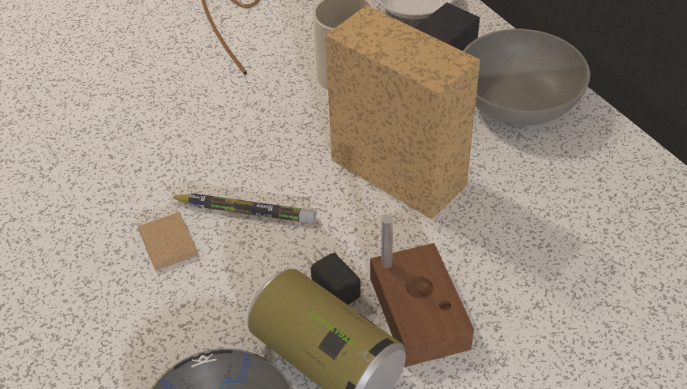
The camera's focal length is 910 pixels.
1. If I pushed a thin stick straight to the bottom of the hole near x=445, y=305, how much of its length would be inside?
5 mm.
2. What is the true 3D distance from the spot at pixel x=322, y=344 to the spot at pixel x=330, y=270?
102 mm.
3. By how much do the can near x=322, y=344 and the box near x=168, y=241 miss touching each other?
107 mm.
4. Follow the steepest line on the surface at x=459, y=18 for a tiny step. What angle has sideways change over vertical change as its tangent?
90 deg.
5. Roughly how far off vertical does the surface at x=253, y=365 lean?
34 deg.
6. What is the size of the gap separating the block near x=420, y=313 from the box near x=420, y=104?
53 mm.
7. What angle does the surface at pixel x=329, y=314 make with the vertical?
82 deg.
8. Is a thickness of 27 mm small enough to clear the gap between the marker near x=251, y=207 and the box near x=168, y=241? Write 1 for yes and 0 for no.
0
